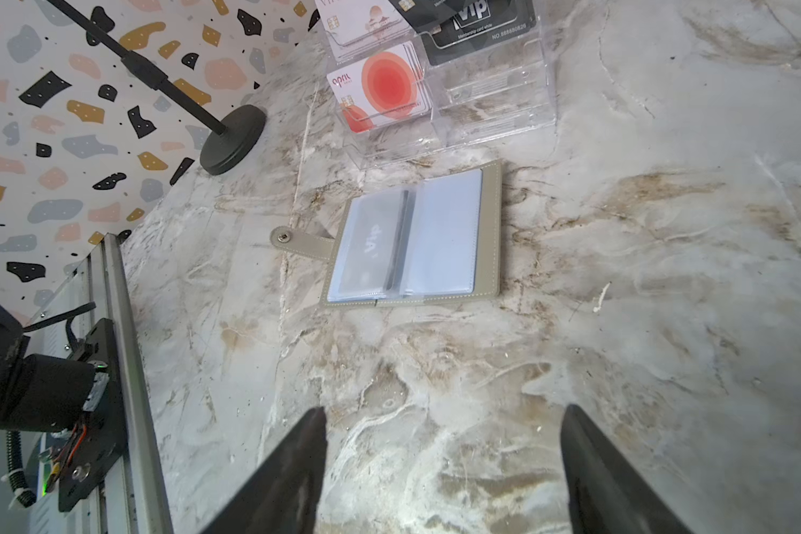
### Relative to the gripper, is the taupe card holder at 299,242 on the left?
Yes

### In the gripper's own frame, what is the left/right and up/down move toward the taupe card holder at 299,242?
14.5cm to the left and 8.9cm down

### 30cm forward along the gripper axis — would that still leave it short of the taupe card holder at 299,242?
No

